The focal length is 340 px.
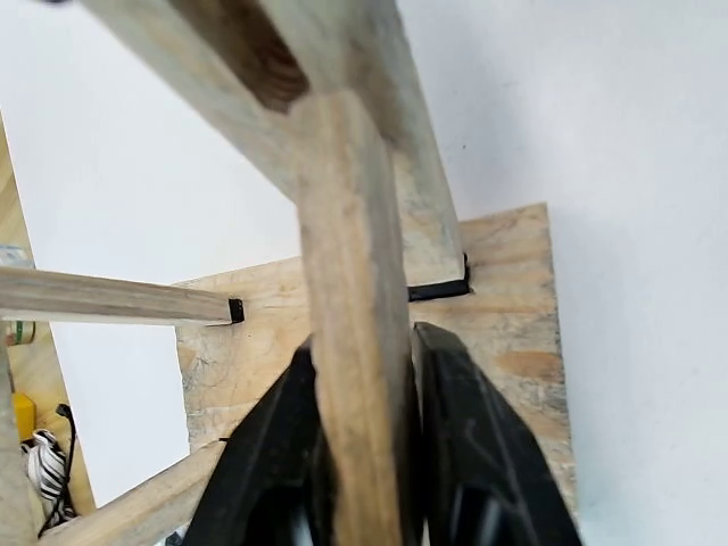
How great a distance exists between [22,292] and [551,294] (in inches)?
7.79

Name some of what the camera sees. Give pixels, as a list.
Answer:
- slanted leg (375,149)
- wooden bar (347,342)

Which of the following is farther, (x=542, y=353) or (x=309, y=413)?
(x=542, y=353)

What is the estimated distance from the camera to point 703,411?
127 millimetres

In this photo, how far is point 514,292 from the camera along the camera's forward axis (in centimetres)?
14.0

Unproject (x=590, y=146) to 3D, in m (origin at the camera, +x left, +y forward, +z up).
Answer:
(-0.090, 0.142, 0.063)

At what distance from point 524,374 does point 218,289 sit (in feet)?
0.595

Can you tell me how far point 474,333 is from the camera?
0.146 m

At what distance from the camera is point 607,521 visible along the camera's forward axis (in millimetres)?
141

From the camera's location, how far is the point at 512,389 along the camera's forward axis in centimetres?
14.0

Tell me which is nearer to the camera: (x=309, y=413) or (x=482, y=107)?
(x=309, y=413)

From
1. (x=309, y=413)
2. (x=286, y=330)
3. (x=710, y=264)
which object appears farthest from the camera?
(x=286, y=330)

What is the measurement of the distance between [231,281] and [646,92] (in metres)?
0.223

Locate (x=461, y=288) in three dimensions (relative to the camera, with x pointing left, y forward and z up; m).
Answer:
(-0.037, 0.147, 0.004)

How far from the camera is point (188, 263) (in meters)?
0.256

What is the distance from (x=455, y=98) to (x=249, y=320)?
16.1cm

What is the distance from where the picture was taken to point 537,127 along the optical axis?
0.151m

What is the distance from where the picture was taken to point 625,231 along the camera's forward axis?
137mm
